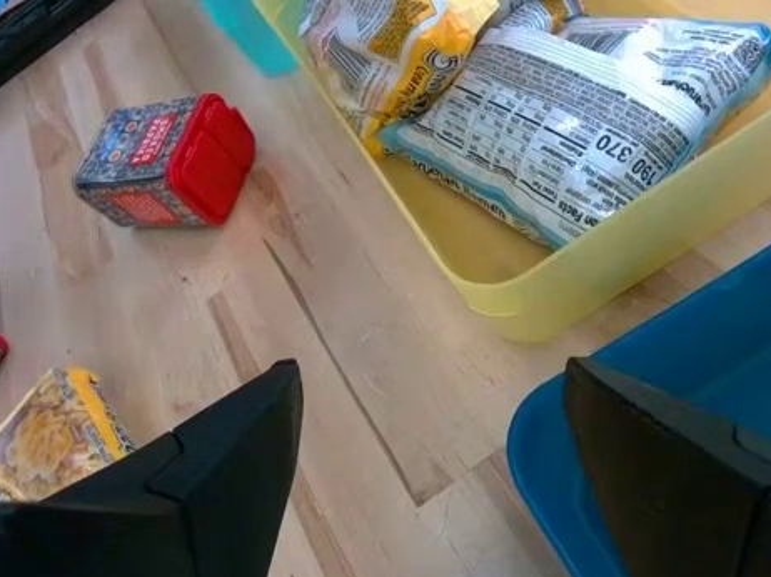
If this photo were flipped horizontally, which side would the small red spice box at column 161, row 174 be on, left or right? right
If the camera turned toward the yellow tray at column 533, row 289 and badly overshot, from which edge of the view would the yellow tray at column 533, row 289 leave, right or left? left
